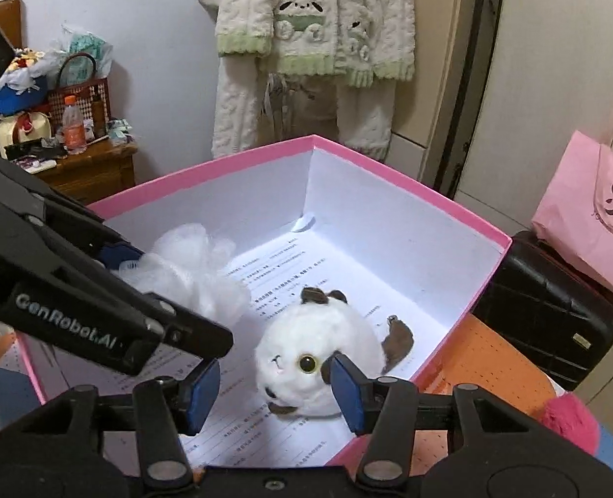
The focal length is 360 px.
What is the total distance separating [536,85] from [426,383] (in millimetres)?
803

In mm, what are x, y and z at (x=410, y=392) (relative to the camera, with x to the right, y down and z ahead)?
(28, 37, 88)

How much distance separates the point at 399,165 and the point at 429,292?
0.966 m

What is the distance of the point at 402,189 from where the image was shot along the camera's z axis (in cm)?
29.6

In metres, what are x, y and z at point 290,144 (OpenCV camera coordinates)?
(-0.013, -0.094, 0.320)

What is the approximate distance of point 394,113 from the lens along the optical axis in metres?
1.134

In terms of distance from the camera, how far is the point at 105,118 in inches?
37.82

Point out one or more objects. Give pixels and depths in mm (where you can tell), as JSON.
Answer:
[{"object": "black case", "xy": [545, 306], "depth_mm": 654}, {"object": "pink pompom", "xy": [569, 417], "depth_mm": 187}, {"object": "pink box", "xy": [402, 179], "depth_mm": 292}, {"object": "white mesh pouf", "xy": [191, 272]}, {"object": "white plush", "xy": [314, 351], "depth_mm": 195}]

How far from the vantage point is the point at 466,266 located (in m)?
0.275

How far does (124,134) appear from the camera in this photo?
0.972 m

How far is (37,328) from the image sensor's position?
0.081 metres

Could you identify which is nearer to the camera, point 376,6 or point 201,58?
point 376,6

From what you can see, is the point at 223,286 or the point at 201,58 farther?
the point at 201,58

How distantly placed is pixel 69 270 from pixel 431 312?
291 mm

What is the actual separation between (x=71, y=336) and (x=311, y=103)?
133.6 cm

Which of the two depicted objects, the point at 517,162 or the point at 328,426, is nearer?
the point at 328,426

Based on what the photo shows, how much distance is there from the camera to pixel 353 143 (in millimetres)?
1158

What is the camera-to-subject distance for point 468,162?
90.7 centimetres
